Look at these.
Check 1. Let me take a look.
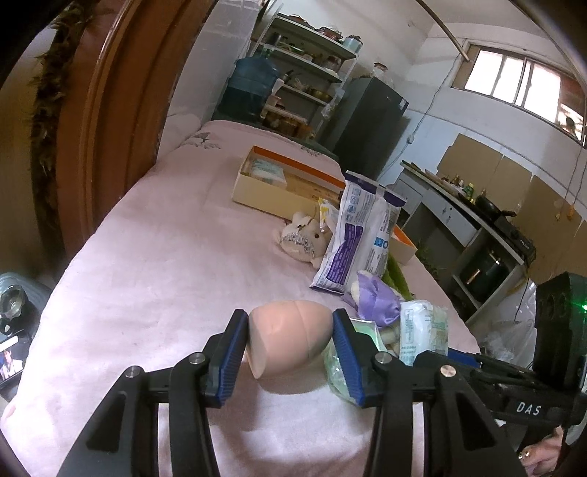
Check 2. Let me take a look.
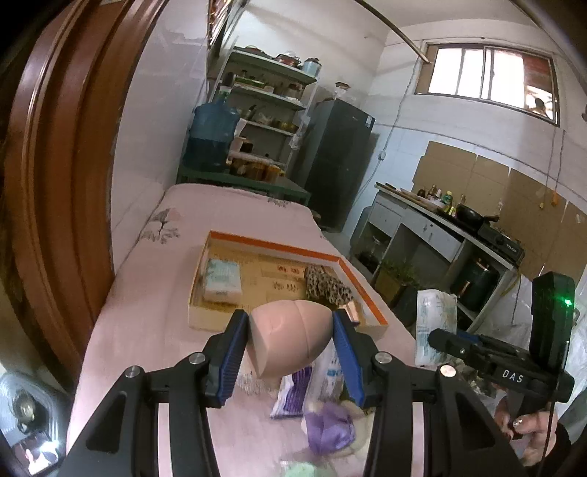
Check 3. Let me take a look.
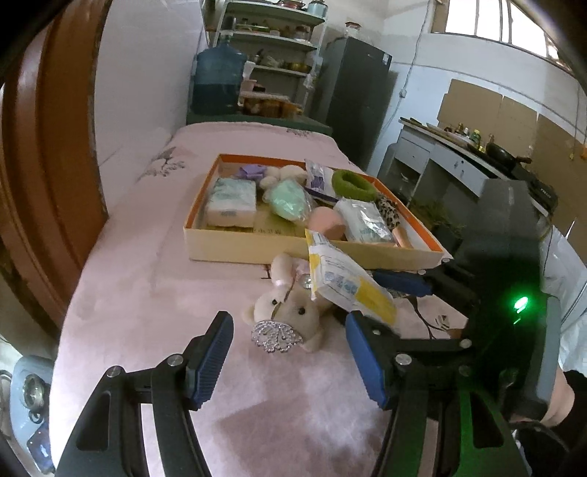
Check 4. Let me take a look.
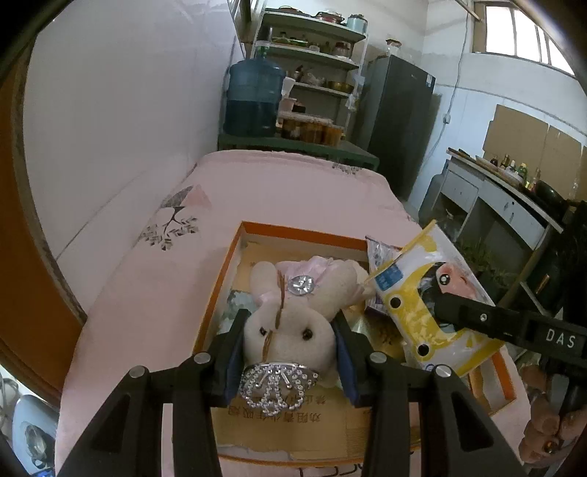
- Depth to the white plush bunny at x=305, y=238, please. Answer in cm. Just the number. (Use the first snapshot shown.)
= 20.4
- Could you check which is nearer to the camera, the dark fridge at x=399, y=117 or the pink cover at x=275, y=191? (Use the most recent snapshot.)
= pink cover
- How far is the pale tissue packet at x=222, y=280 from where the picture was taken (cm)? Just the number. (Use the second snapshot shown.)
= 30.1
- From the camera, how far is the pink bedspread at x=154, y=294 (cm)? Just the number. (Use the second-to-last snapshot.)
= 16.0
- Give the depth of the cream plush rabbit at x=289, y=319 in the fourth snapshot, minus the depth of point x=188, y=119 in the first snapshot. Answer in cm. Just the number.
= -31.7
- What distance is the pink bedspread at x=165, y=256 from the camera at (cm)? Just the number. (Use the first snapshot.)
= 15.2
